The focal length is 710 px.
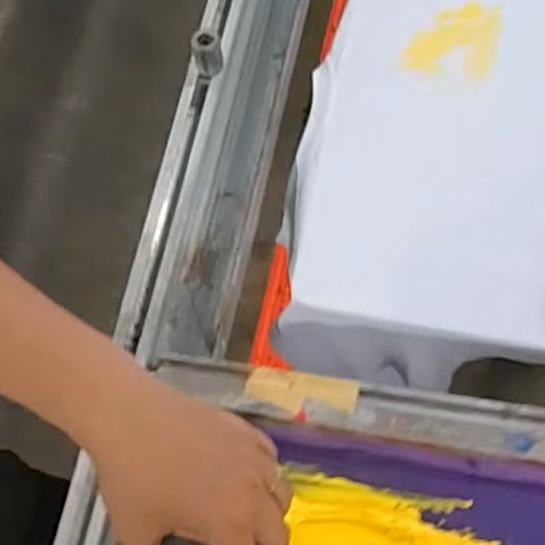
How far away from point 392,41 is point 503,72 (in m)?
0.108

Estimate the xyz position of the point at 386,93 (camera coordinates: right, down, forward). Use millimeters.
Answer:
(107, -160, 713)

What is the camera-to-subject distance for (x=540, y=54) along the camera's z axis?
2.369ft

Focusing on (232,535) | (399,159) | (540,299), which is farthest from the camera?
(399,159)

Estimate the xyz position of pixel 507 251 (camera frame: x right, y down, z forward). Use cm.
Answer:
(20.3, -1.5, 62.9)

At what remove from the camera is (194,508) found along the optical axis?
0.368 metres

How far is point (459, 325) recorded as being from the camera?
23.10 inches

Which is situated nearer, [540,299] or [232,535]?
[232,535]

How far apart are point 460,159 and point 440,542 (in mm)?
355

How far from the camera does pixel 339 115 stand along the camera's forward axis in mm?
697

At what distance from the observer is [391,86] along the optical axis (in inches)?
28.22

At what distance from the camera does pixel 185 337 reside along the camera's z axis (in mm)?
589

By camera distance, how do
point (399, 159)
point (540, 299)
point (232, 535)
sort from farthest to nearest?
point (399, 159), point (540, 299), point (232, 535)

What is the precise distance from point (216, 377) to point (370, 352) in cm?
17.3

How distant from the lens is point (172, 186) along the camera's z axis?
65.3cm

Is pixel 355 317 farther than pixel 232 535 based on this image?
Yes

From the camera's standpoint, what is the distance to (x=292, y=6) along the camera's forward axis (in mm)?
743

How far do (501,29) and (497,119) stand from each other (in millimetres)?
90

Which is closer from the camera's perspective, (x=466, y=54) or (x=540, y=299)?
(x=540, y=299)

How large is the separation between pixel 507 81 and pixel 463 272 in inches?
8.25

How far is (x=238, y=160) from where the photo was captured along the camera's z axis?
0.669 metres

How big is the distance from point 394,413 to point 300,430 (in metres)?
0.071

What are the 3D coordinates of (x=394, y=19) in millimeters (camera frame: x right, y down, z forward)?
(117, -232, 741)
